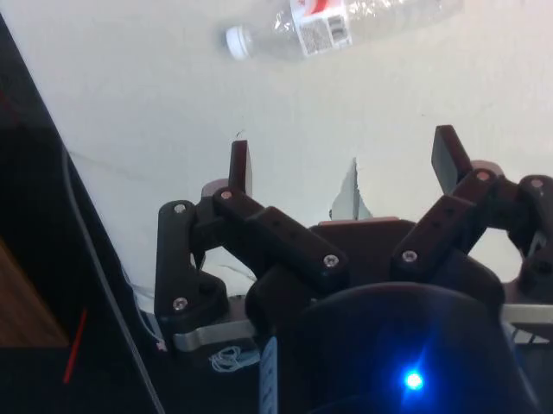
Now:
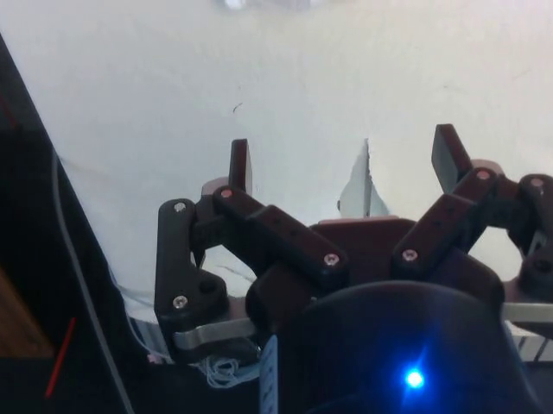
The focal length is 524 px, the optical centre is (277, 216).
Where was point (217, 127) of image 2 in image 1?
[221, 149]
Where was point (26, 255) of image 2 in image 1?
[37, 250]
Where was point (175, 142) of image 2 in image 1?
[184, 162]
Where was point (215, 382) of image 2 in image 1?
[219, 366]
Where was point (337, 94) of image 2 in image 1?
[328, 121]
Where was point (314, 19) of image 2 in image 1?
[307, 61]
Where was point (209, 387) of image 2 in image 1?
[214, 371]
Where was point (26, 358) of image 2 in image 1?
[43, 347]
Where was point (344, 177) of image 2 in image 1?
[335, 190]
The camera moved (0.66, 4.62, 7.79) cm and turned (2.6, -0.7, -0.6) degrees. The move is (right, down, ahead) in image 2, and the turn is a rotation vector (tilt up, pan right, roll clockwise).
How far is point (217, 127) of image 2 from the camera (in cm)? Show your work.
Same point in image 1: (221, 149)
Lens distortion: small
Without the rotation = (221, 149) rotated by (-2.6, 0.7, 0.6) degrees = (228, 173)
Parallax in y = 173 − 127 = 46 px
Pixels from centre = 173 − 216 = -43 px
Depth = (focal length × move down − pixels from centre × move ahead) / parallax = (524 × 4.62 − (-43) × 7.79) / 46 = (2420.88 − (-334.97)) / 46 = 2755.85 / 46 = 59.9 cm
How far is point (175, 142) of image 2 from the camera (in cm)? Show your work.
Same point in image 1: (184, 162)
Lens distortion: small
Without the rotation = (184, 162) rotated by (-2.6, 0.7, 0.6) degrees = (191, 185)
Parallax in y = 185 − 142 = 43 px
Pixels from centre = 185 − 216 = -31 px
Depth = (focal length × move down − pixels from centre × move ahead) / parallax = (524 × 4.62 − (-31) × 7.79) / 43 = (2420.88 − (-241.49)) / 43 = 2662.37 / 43 = 61.9 cm
